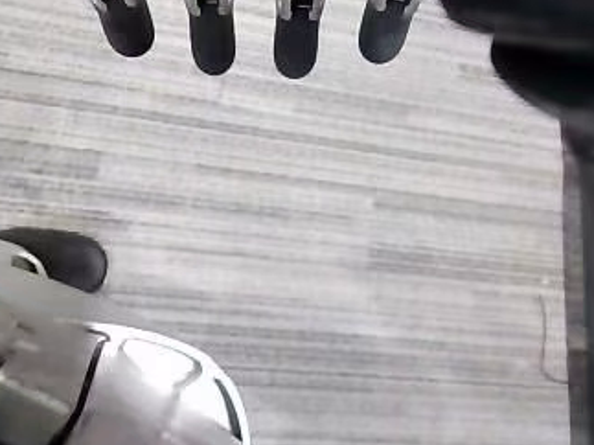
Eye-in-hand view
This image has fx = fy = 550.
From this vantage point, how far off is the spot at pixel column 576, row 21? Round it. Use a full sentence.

From where the picture was taken, the spot at pixel column 576, row 21 is about 0.06 metres away.

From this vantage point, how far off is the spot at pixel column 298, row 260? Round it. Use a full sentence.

From where the picture was taken, the spot at pixel column 298, row 260 is about 0.62 metres away.

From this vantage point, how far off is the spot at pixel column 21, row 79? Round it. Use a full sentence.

From where the picture was taken, the spot at pixel column 21, row 79 is about 0.57 metres away.

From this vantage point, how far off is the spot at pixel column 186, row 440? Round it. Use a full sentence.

From where the picture was taken, the spot at pixel column 186, row 440 is about 0.18 metres away.

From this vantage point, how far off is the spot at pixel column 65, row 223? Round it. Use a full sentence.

From where the picture was taken, the spot at pixel column 65, row 223 is about 0.56 metres away.

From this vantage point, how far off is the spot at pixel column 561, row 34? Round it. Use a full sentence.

From where the picture was taken, the spot at pixel column 561, row 34 is about 0.07 metres away.

